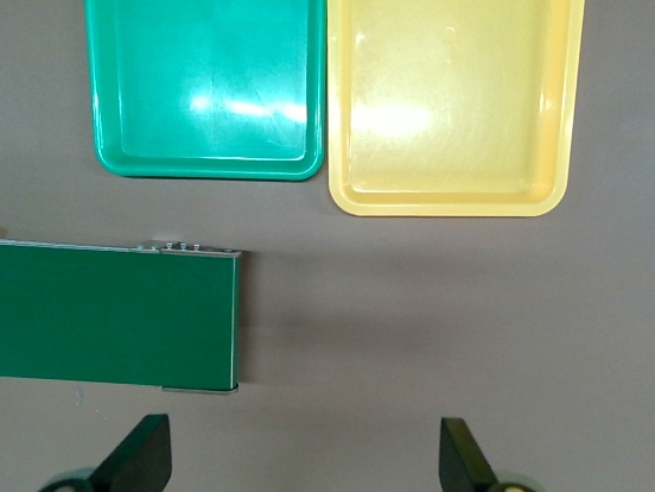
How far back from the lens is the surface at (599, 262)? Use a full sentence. Along the camera's viewing axis, the surface at (599, 262) is 53.9 cm out.
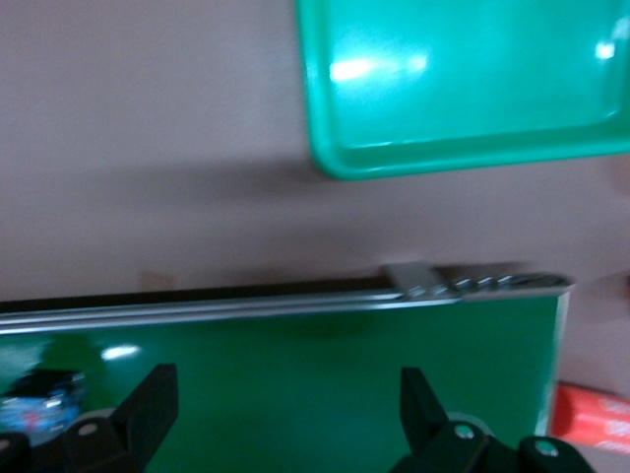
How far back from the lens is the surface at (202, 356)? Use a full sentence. Along the camera's viewing axis, the surface at (202, 356) is 25.6 cm out.
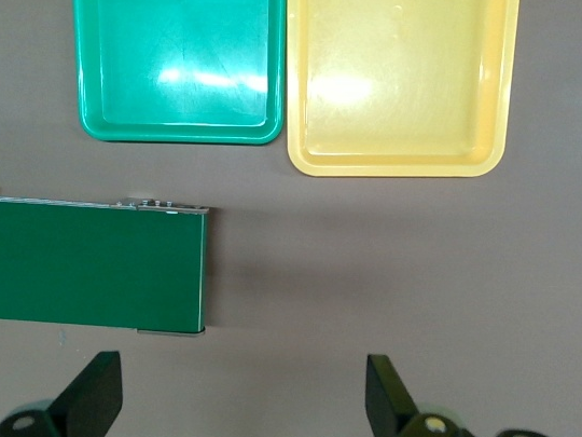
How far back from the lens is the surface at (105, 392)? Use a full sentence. Along the camera's viewing axis, the surface at (105, 392) is 13.4 cm out.
